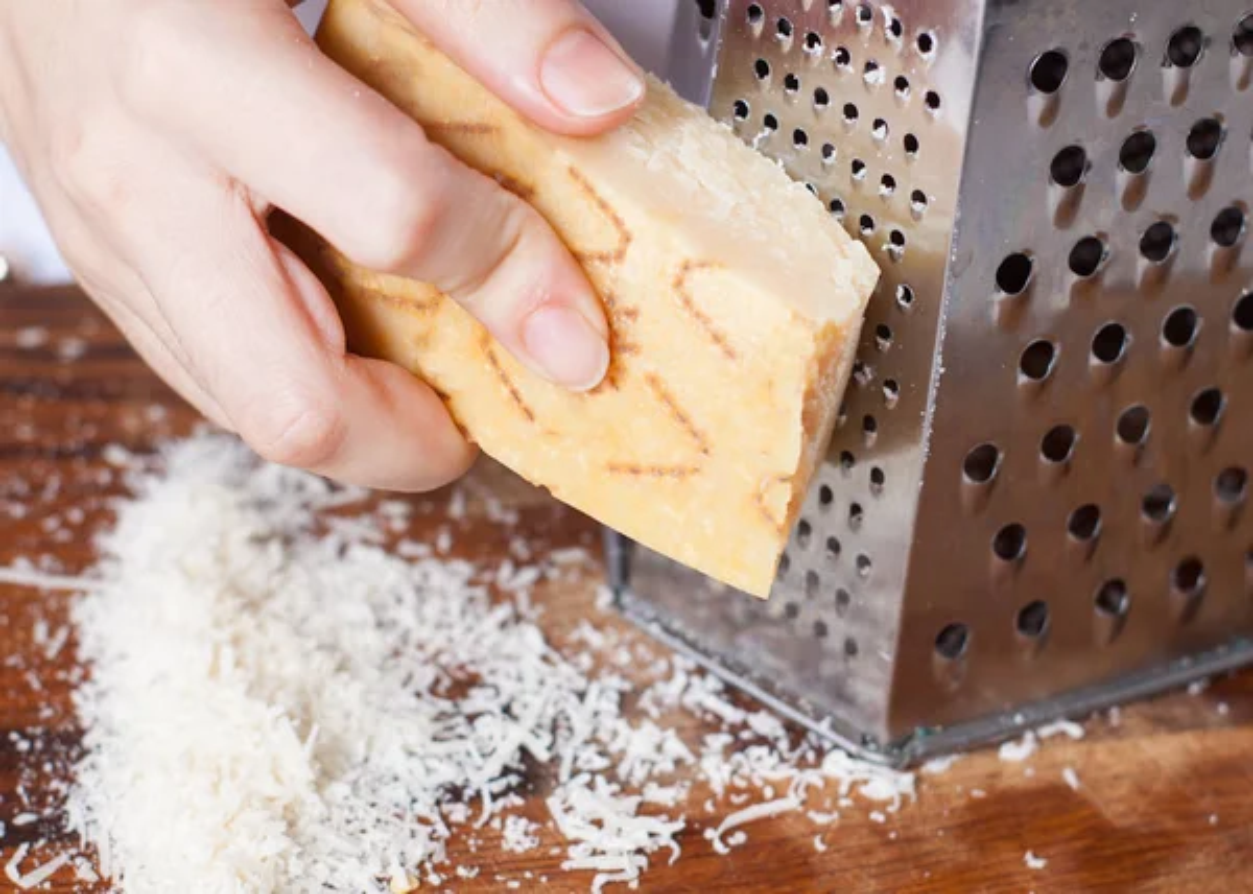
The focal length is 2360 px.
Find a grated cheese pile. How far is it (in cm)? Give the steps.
Pixel: (381, 707)
Edges: (36, 581), (894, 807)
Size in pixels = sqrt((894 - 36)**2 + (807 - 581)**2) = 887 px
Actual size ~ 14.5 cm
Depth = focal length * actual size / size in pixels = 2360 * 14.5 / 887 = 38.6 cm
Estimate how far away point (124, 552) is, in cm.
43.2
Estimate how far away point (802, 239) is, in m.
0.335
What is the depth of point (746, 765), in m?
0.381
